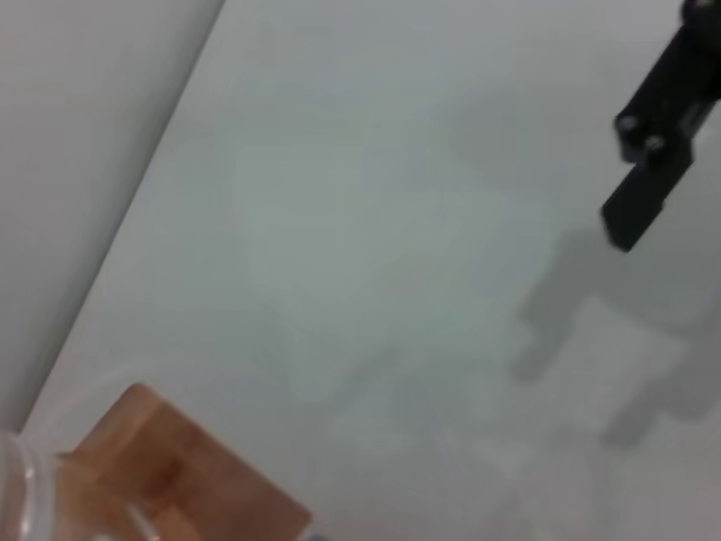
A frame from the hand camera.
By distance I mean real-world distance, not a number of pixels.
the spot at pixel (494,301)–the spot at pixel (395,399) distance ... 0.06 metres
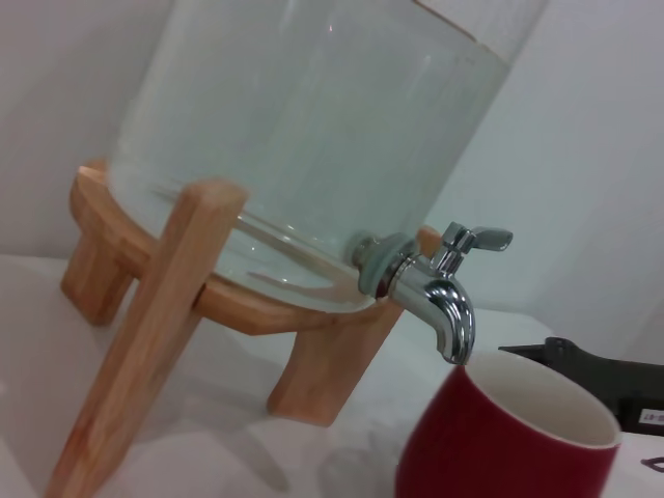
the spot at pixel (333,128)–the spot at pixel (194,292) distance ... 0.08 metres
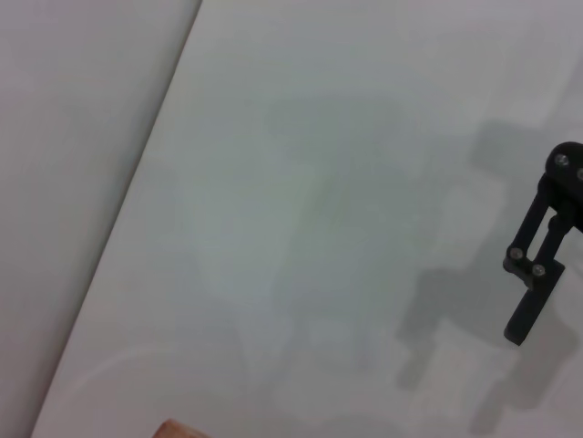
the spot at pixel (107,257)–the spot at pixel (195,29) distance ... 0.25 metres
